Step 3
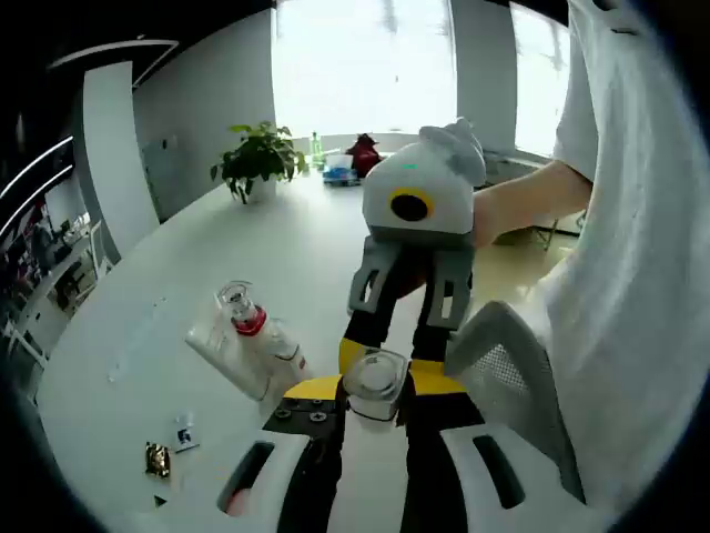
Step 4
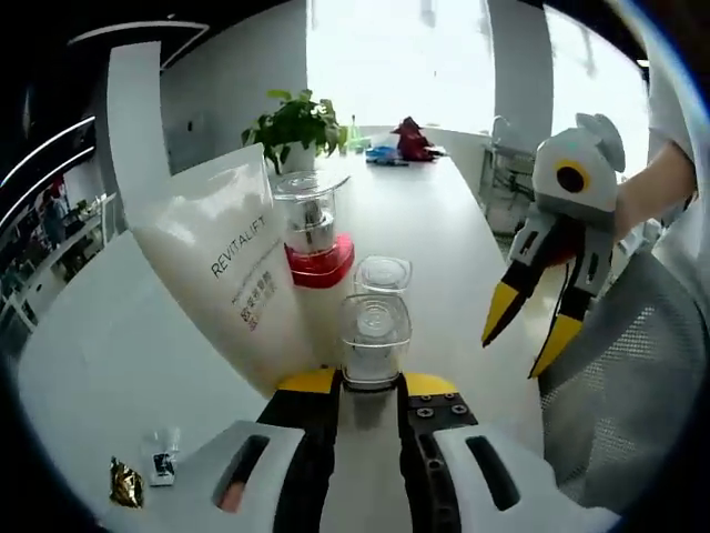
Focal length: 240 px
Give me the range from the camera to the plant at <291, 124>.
68 centimeters
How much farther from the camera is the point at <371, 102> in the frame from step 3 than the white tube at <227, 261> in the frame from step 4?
180 centimeters
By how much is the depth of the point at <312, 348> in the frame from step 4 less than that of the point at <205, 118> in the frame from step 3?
178 centimeters
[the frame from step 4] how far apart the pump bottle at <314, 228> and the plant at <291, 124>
77 centimeters
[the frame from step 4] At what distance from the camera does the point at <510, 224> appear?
188 centimeters
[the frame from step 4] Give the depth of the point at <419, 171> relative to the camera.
81 centimeters
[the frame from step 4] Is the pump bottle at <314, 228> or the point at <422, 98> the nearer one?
the pump bottle at <314, 228>
